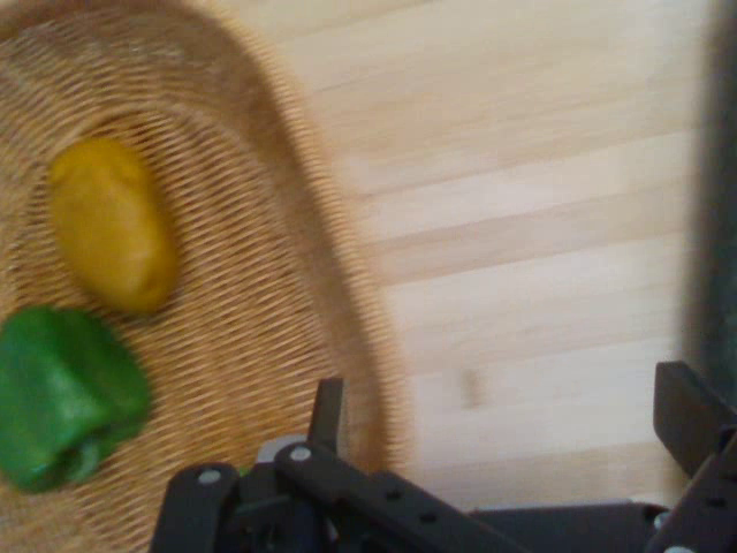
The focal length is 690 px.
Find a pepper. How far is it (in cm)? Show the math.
Location: (75, 394)
Edge pixels: (75, 309), (75, 480)
Size in the image = 480 - 309 = 171 px
Real size ~ 8.8 cm
Distance from the camera = focal length * real size / size in the image = 690 * 8.8 / 171 = 35.5 cm
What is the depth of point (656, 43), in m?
0.340
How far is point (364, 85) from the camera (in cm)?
36.9
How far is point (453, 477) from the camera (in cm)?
35.3
